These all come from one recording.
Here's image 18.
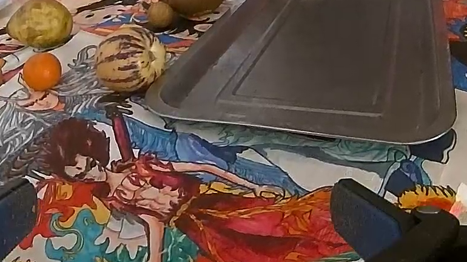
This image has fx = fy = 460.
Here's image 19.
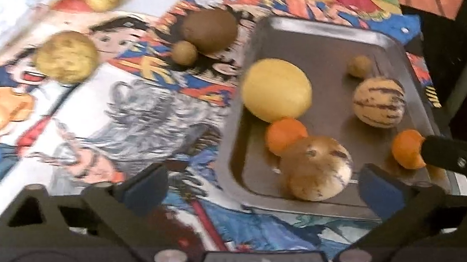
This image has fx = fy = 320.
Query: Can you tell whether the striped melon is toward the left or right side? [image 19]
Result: right
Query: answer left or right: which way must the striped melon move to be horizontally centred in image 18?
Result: right
